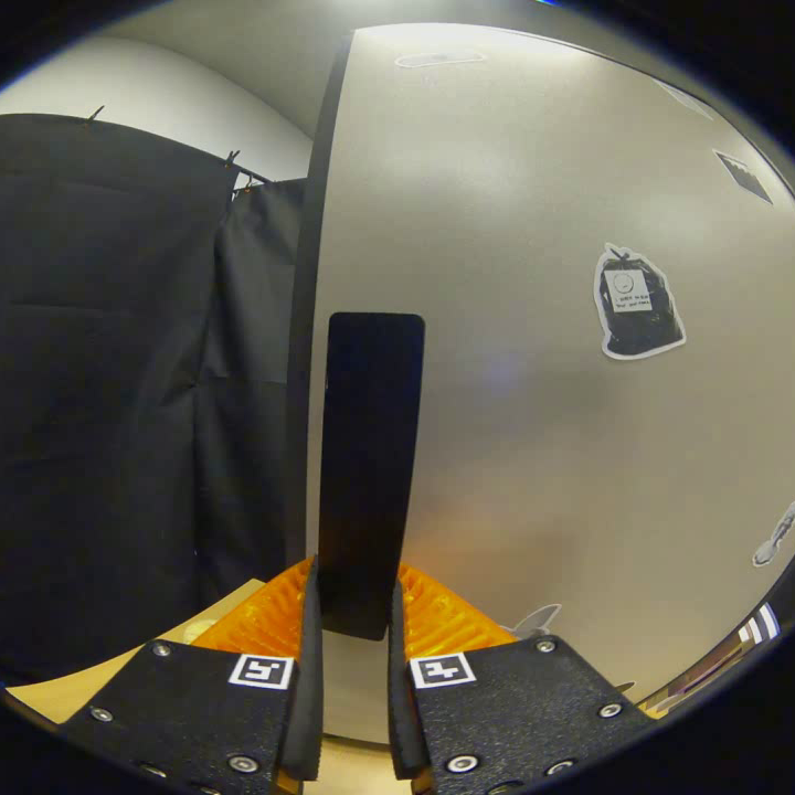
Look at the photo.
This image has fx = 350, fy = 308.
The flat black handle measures 31 mm across.
